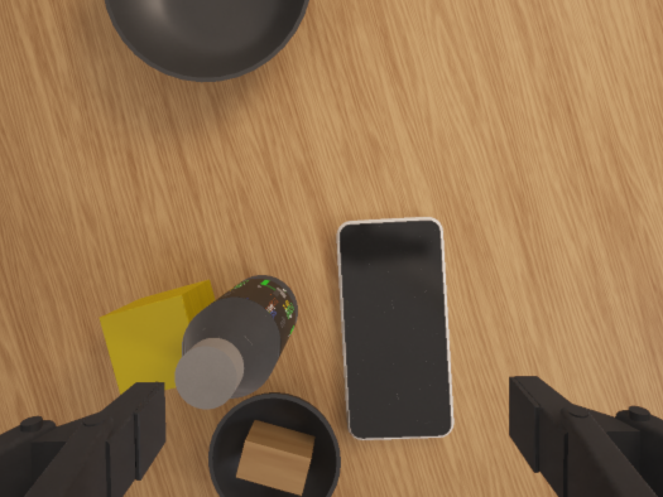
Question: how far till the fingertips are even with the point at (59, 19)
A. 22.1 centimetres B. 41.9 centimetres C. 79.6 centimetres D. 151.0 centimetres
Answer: A

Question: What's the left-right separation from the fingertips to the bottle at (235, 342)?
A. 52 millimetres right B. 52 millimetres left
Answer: B

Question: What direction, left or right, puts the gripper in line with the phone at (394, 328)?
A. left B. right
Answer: B

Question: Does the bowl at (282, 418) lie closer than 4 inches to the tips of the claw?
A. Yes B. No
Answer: B

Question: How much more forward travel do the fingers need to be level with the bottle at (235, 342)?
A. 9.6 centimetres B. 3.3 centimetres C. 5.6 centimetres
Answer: A

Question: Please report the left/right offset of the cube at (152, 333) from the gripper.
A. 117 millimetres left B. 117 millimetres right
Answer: A

